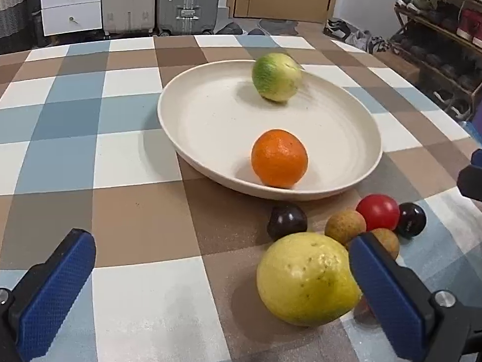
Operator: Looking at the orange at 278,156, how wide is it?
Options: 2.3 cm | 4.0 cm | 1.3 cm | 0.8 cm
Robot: 4.0 cm
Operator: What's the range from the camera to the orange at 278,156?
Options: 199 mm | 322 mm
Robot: 199 mm
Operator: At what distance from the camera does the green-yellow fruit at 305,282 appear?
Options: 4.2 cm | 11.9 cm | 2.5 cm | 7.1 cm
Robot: 11.9 cm
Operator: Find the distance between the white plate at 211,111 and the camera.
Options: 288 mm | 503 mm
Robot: 288 mm
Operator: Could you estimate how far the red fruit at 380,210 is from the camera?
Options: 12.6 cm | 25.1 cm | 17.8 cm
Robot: 17.8 cm
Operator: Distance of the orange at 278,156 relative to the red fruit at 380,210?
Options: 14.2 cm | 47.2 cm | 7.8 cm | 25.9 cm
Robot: 7.8 cm
